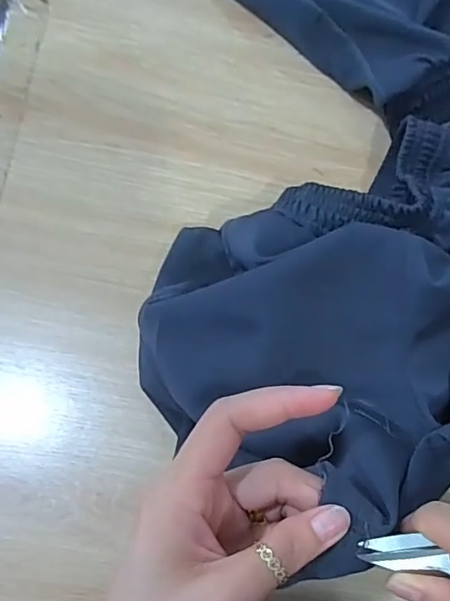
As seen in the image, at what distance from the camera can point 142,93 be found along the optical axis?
0.448m

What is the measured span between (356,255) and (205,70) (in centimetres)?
22.4

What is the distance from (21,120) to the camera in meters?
0.446

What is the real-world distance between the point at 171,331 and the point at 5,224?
0.557 feet

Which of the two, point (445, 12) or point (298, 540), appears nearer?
point (298, 540)

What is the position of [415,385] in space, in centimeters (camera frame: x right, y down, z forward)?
(11.3, 5.0, 29.2)

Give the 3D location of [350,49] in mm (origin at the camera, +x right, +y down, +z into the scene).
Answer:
(98, -175, 427)

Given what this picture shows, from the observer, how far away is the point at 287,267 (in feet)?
0.994

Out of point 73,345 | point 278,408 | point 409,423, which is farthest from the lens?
point 73,345

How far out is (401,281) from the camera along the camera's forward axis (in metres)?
0.302

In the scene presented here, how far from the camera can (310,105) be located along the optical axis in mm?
445

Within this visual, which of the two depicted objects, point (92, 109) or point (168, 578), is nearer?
point (168, 578)

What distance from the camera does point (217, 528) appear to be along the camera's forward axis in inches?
7.59

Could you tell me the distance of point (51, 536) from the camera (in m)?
0.346

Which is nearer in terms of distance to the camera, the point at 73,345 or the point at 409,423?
the point at 409,423

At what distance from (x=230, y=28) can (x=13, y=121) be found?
0.579 feet

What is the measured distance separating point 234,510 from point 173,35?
38.4 centimetres

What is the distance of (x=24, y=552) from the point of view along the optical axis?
34.4 centimetres

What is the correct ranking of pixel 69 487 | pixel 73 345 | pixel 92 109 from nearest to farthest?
pixel 69 487 < pixel 73 345 < pixel 92 109

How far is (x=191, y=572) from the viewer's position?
0.173m

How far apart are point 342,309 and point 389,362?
0.139 feet

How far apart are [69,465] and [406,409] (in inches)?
8.96

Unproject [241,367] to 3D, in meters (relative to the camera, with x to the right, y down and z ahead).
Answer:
(0.011, 0.040, 0.299)
